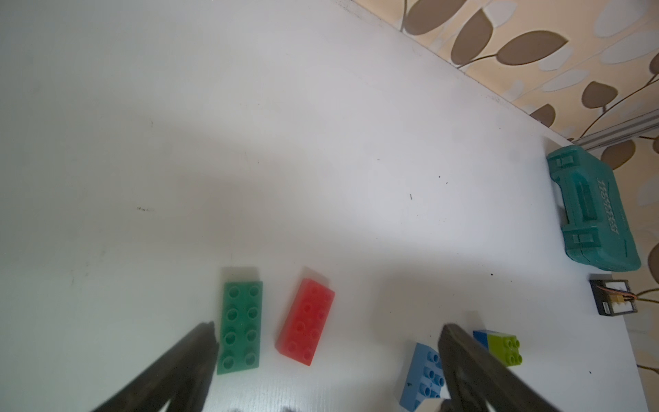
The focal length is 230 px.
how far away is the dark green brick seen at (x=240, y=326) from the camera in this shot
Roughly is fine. Roughly 19 centimeters.
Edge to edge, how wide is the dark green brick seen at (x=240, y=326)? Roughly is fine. Roughly 3 centimeters.
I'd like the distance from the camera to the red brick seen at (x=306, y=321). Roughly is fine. Roughly 21 centimeters.
